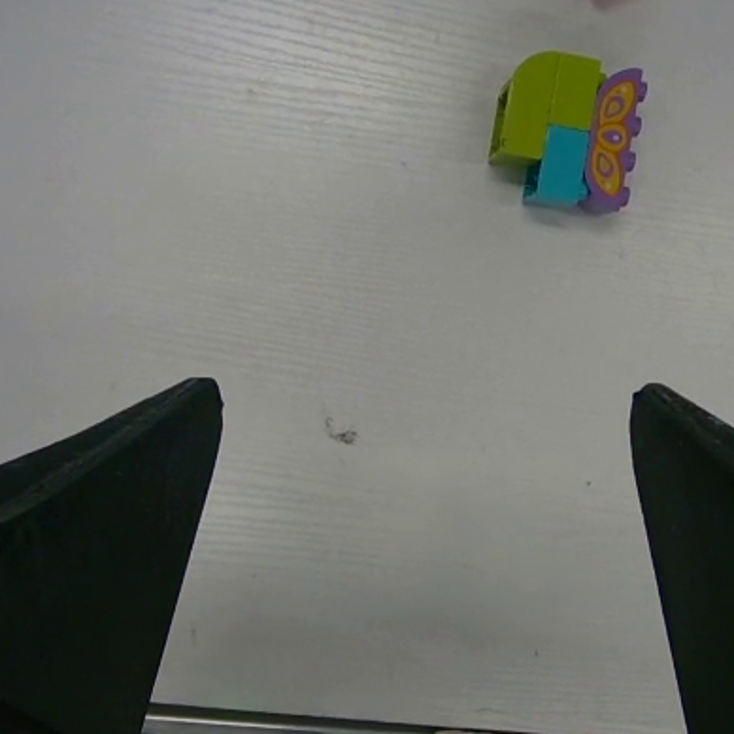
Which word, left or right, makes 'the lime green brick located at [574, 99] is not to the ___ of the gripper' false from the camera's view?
right
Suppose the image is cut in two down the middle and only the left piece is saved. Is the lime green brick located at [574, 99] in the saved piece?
no
